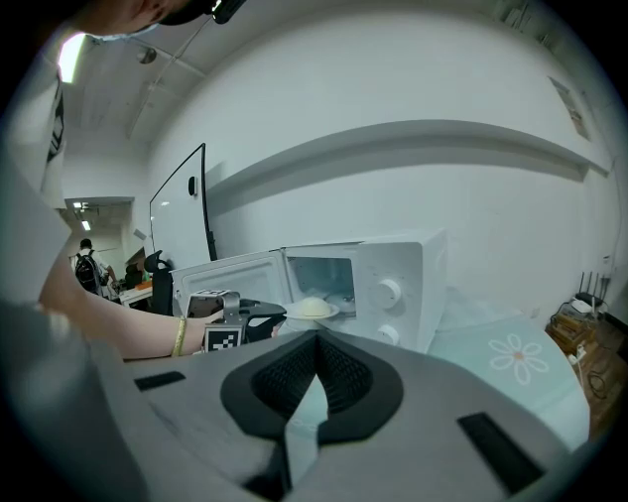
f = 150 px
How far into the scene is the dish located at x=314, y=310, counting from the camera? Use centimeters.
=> Around 33.5 cm
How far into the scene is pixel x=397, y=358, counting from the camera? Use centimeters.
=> Around 6.5 cm
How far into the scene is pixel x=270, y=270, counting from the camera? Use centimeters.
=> Around 49.8 cm
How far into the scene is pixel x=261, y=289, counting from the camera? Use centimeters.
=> Around 48.6 cm
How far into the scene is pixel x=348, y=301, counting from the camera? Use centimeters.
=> Around 44.7 cm
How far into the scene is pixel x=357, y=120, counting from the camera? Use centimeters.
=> Around 54.3 cm
